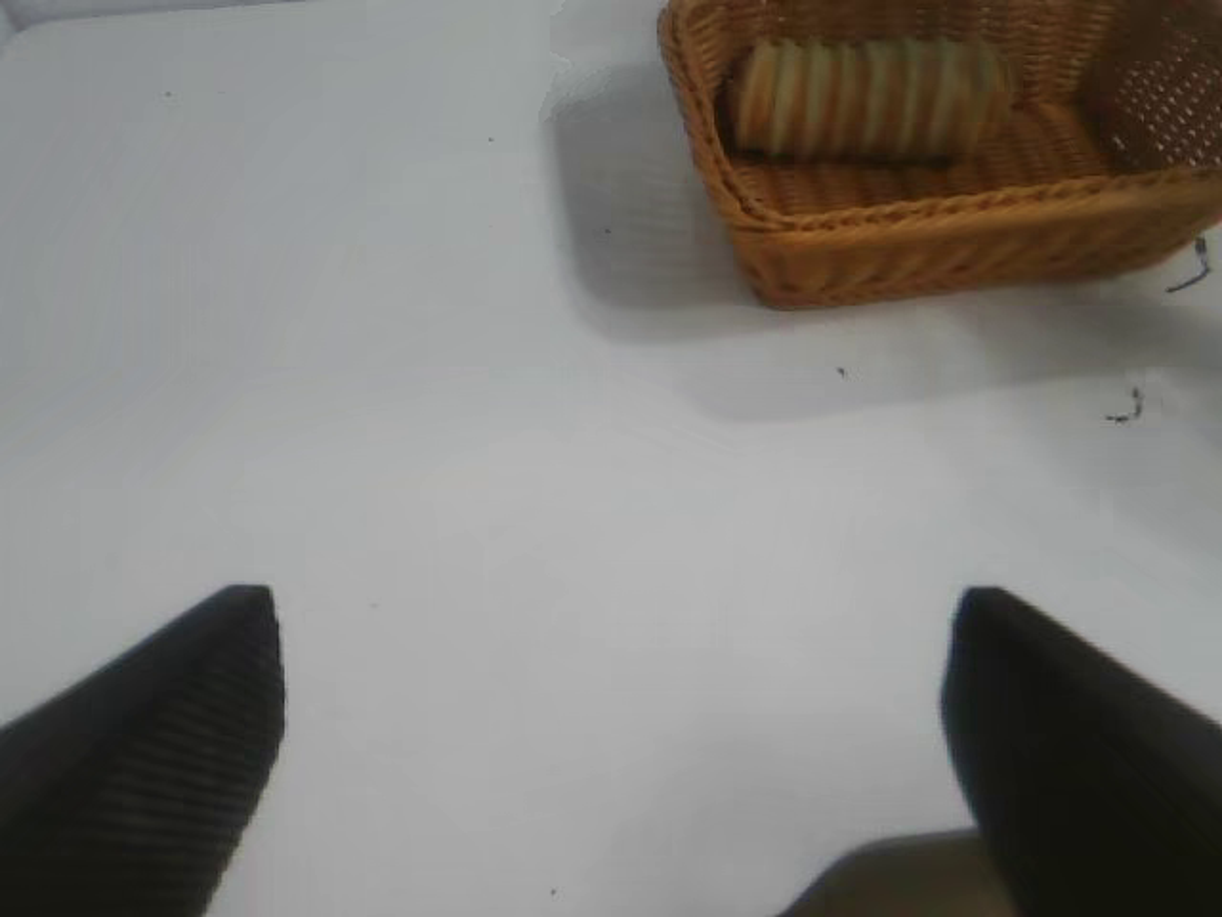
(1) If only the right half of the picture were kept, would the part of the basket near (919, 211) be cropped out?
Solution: No.
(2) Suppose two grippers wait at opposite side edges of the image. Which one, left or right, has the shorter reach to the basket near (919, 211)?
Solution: Right.
